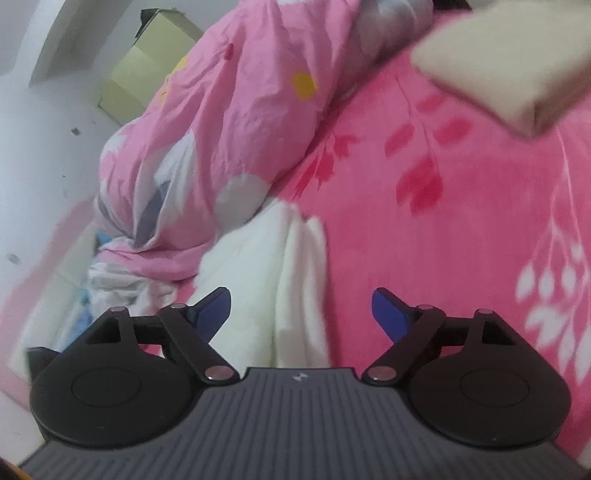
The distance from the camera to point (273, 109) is 433 mm.
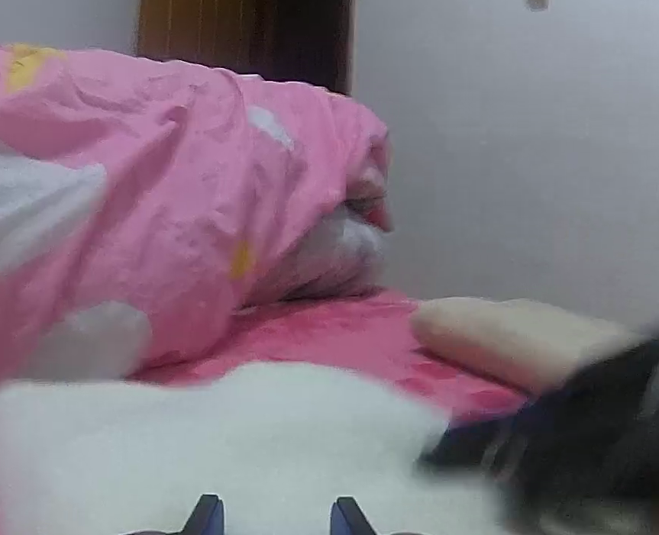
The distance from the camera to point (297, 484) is 162 mm.
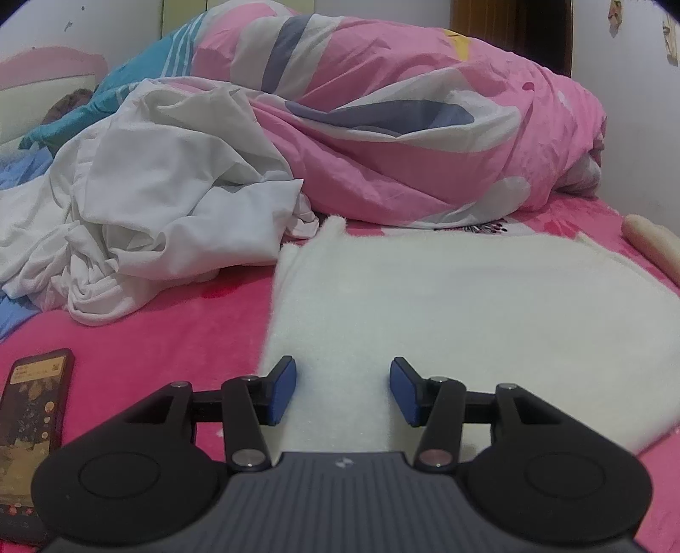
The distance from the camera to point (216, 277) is 286 mm.
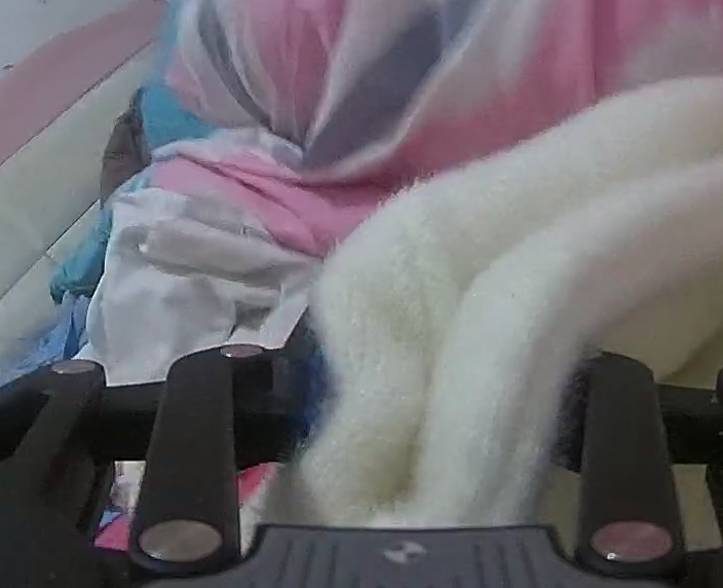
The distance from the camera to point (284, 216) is 607 mm.
